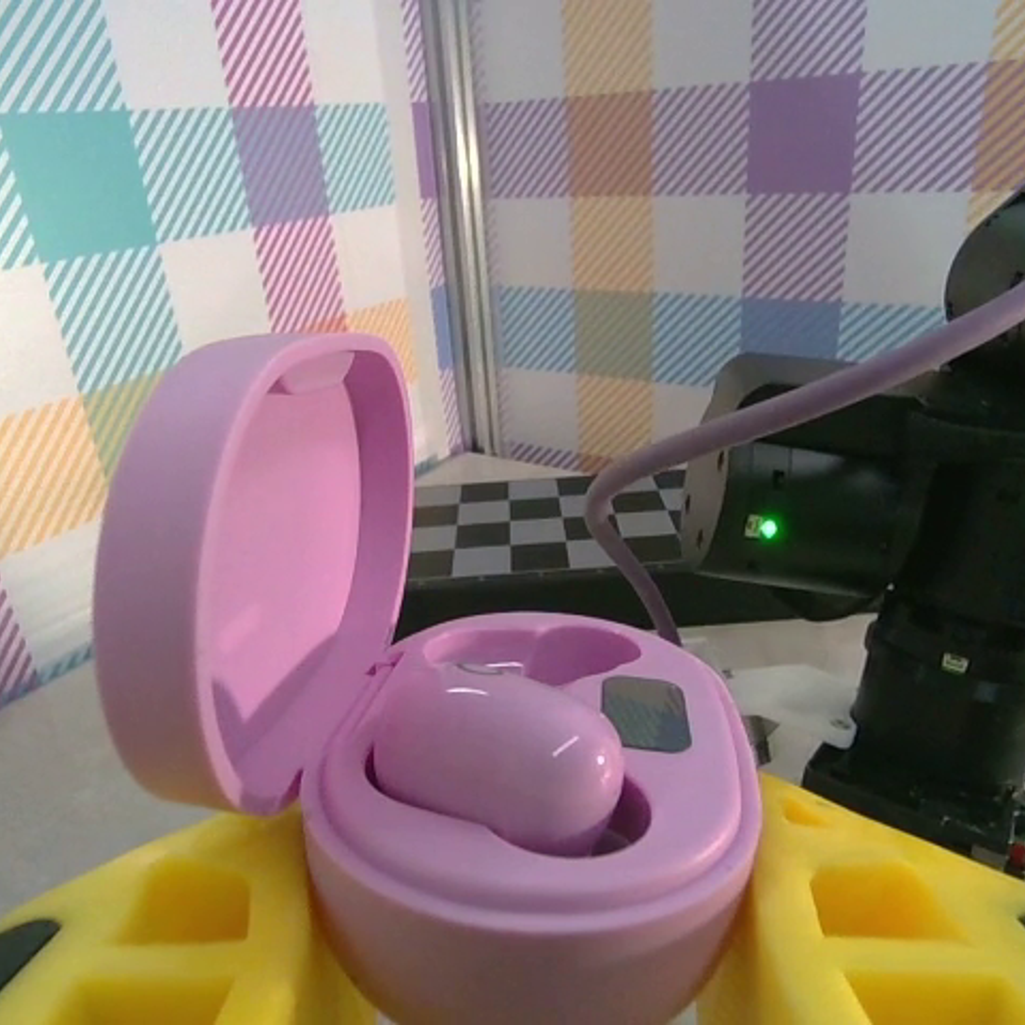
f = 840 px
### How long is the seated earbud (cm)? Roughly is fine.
2

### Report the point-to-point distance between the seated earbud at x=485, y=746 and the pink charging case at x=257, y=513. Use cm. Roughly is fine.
3

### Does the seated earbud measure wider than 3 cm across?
no

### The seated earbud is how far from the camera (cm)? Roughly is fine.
7

